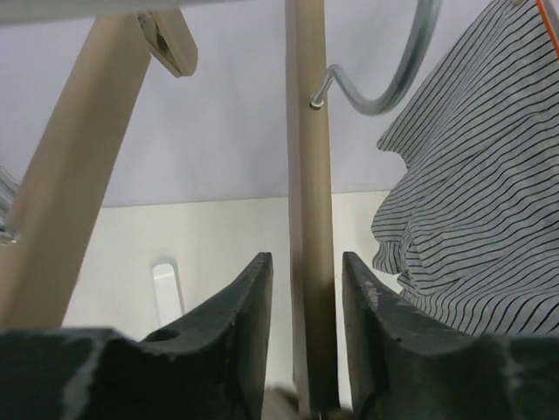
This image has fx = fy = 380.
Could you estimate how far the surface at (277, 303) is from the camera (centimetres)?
55.8 cm
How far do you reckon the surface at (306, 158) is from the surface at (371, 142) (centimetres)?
44.9 cm
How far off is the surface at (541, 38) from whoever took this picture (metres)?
0.163 m
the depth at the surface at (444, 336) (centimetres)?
7.0 cm
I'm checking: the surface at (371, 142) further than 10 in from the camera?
Yes
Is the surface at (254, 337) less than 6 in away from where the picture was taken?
Yes
